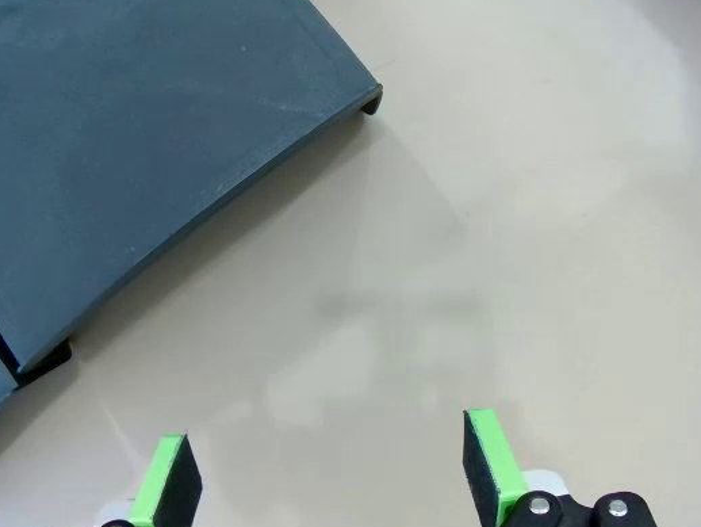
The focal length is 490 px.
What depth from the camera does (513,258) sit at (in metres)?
0.24

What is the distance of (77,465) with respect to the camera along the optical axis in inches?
9.75

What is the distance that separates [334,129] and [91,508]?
26.7 centimetres

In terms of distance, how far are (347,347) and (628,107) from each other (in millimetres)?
213

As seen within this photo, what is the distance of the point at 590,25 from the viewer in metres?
0.26

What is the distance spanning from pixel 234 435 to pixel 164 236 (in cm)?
11.3

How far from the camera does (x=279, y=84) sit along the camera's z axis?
0.20 meters

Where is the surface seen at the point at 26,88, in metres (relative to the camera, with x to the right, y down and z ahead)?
(-0.156, -0.088, 0.192)

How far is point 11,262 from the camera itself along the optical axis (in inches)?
7.70

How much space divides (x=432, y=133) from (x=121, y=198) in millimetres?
161

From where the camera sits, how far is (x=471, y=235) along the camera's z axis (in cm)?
24.6

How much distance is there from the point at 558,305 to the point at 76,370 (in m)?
0.27

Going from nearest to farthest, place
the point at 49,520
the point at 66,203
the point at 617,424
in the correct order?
the point at 66,203 < the point at 617,424 < the point at 49,520

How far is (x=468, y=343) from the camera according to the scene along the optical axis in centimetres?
23.8

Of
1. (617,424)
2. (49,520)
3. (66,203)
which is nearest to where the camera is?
(66,203)

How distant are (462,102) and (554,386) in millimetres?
158

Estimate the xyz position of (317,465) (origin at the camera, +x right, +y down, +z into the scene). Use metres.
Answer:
(-0.016, 0.103, 0.236)

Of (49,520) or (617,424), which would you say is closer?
(617,424)

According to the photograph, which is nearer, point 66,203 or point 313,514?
point 66,203

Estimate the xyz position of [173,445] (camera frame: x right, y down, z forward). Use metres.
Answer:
(-0.048, 0.049, 0.121)

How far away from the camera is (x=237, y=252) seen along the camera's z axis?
0.845 ft

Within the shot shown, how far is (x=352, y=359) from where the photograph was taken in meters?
0.24

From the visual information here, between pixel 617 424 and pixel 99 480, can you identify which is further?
pixel 99 480
